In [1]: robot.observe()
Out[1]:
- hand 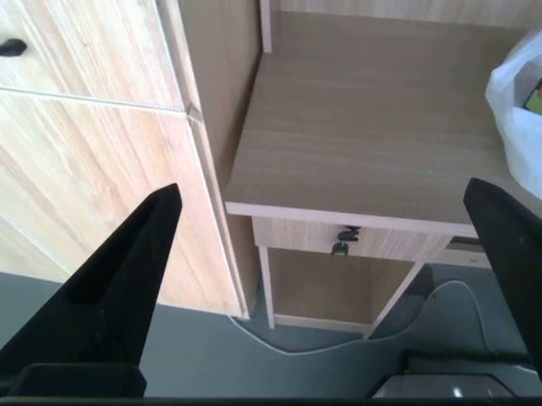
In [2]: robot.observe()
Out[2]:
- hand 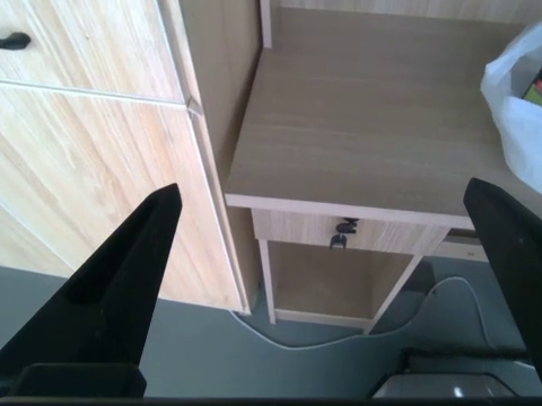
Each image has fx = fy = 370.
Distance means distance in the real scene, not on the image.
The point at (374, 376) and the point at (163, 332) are 62 centimetres apart.
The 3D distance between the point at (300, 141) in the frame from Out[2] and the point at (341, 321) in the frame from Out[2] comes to 67 centimetres.
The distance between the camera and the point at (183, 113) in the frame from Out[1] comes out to 43 centimetres.
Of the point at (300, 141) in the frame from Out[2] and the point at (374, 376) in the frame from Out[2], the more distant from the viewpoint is the point at (374, 376) in the frame from Out[2].
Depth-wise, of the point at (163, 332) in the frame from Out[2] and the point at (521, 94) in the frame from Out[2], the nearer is the point at (521, 94) in the frame from Out[2].
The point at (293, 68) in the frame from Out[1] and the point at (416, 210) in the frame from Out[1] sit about 33 centimetres from each other.
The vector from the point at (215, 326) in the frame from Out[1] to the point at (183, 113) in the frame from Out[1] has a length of 83 centimetres.
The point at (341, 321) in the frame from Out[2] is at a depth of 104 centimetres.
